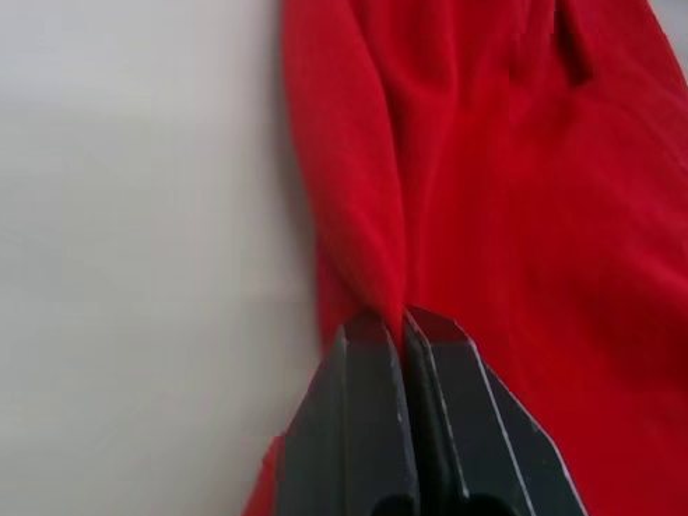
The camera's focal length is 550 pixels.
> Camera-to-red cloth at pixel column 541, row 223 range? A rough figure will do. Don't use digits.
One hundred thirty-three millimetres.
> What's the spatial distance between the spot at pixel column 490, row 46 and the red cloth at pixel column 541, row 223? A rough figure will do. Don't use digits.
Sixty millimetres.
> How far away from the viewer does the spot at pixel column 490, row 46 sit? A rough figure will do. Don't use digits.
One hundred sixty-one millimetres.
> Report the depth value at the spot at pixel column 652, row 108. A rough figure will do. Don't use digits.
One hundred eighty-three millimetres.
> Work out how far the spot at pixel column 302, row 155 is from the spot at pixel column 625, row 332. A rough figure will do. Don't use digits.
Eighty millimetres.
> Find the distance between the spot at pixel column 625, row 332 and the camera. A rough figure will do. Don't use digits.
One hundred twenty-one millimetres.
> Estimate how far the spot at pixel column 267, row 24 lies from the spot at pixel column 529, row 369 in the physical scene. A rough figure will do. Don't use digits.
One hundred four millimetres.
